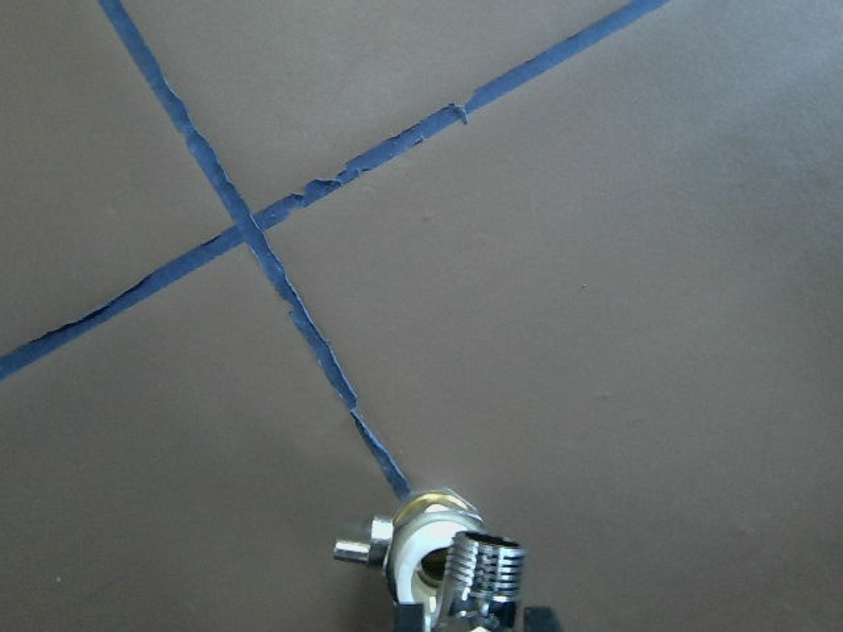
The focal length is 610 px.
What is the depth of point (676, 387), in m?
0.308
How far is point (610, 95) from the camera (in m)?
0.330
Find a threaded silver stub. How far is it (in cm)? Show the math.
Location: (481, 582)
Opposite edges: (442, 579), (519, 588)
Size in the image = sqrt((519 - 442)**2 + (588 - 579)**2) = 78 px
Real size ~ 1.9 cm
Distance = focal length * real size / size in the image = 610 * 1.9 / 78 = 14.9 cm
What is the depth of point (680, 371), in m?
0.309
